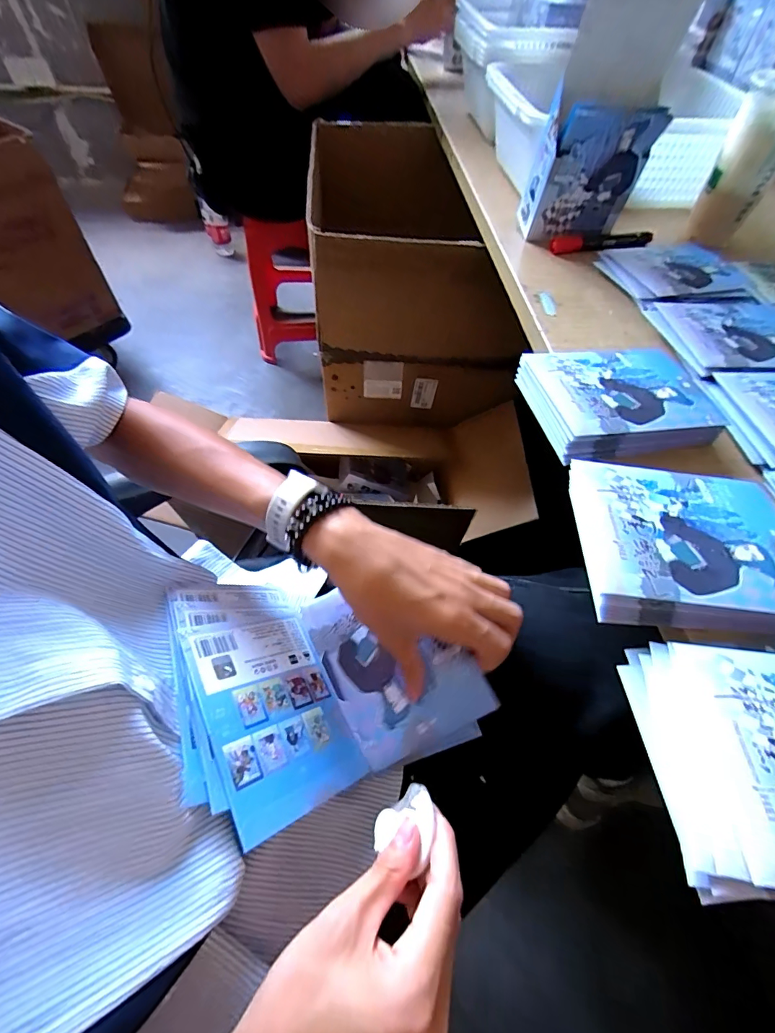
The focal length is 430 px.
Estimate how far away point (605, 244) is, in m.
0.545
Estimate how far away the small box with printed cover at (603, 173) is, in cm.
50.9
